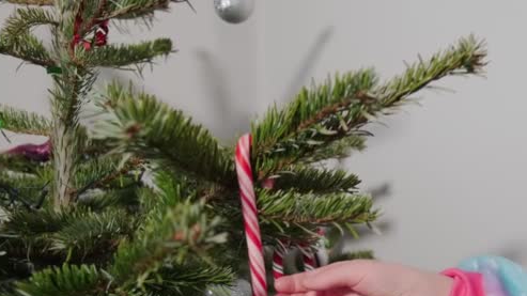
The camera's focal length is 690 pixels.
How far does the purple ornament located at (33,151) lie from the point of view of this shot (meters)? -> 0.803 meters
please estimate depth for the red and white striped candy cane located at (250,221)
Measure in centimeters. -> 49.1 centimeters
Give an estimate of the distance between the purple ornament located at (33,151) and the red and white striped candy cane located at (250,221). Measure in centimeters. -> 42.0 centimeters
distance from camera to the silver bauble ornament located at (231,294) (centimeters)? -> 60.6 centimeters
